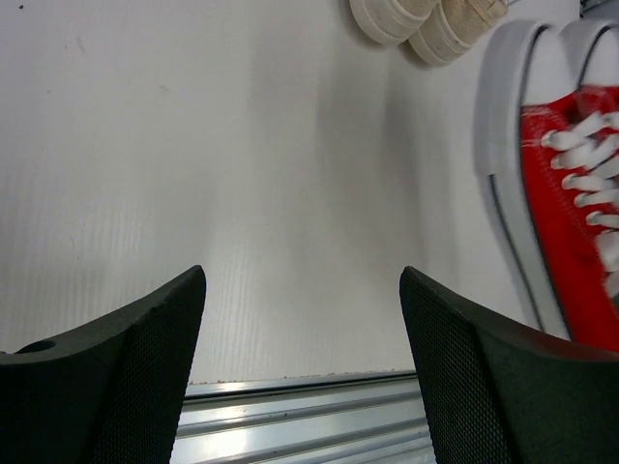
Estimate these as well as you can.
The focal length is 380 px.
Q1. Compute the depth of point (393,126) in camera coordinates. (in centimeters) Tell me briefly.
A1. 41.2 cm, roughly.

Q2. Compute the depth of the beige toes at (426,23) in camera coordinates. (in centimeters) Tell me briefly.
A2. 39.2 cm, roughly.

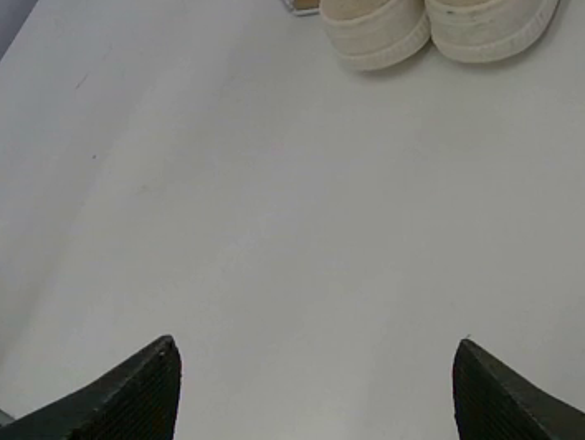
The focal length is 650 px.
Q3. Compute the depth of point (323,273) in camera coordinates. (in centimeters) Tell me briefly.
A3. 42.7 cm, roughly.

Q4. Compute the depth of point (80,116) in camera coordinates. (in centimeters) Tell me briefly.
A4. 67.6 cm, roughly.

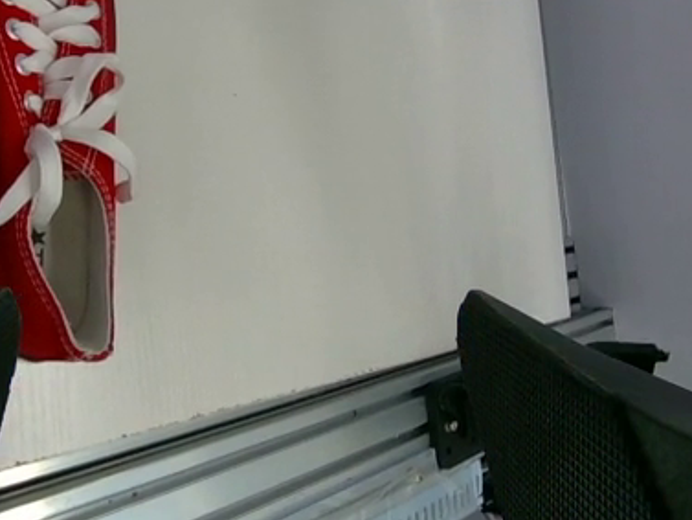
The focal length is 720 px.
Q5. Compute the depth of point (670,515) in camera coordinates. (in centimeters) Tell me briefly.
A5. 8.3 cm, roughly.

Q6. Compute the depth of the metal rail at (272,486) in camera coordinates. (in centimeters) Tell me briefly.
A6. 46.5 cm, roughly.

